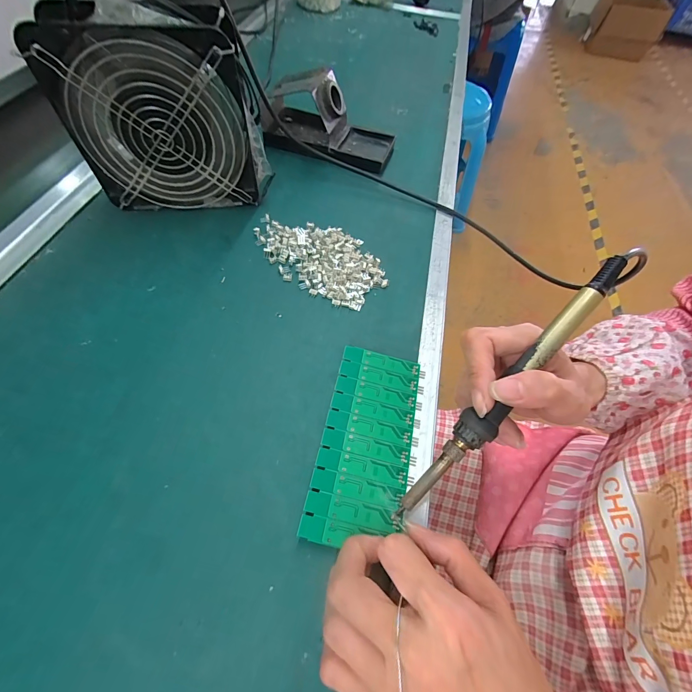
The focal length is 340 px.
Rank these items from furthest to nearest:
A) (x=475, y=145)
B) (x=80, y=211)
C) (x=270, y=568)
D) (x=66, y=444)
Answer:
(x=475, y=145)
(x=80, y=211)
(x=66, y=444)
(x=270, y=568)

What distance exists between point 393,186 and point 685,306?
302mm

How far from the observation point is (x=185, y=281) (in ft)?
1.03

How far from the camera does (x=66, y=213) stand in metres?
0.35

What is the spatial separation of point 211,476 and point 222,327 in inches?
4.80

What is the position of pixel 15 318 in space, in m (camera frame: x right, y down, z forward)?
(-0.273, -0.023, 0.278)

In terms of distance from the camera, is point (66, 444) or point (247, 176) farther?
point (247, 176)

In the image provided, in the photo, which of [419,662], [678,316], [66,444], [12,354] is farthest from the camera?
[678,316]

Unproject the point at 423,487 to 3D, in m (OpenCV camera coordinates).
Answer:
(0.048, 0.086, 0.205)

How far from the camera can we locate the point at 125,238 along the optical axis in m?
0.33

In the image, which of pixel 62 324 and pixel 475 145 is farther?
pixel 475 145

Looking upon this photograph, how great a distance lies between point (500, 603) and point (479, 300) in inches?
53.43

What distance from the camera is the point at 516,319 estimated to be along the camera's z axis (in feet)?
4.44

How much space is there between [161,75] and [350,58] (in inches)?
19.02

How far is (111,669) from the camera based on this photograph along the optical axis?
174mm

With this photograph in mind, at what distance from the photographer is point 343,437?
23.4cm

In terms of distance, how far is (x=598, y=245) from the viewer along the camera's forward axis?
1631mm

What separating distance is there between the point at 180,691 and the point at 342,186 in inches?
17.30

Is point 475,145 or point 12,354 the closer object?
point 12,354

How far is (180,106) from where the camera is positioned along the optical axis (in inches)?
11.13

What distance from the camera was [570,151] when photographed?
2115 millimetres

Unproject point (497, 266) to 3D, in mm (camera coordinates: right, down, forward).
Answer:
(673, -354, 1494)

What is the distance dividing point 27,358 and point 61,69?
21.9 centimetres
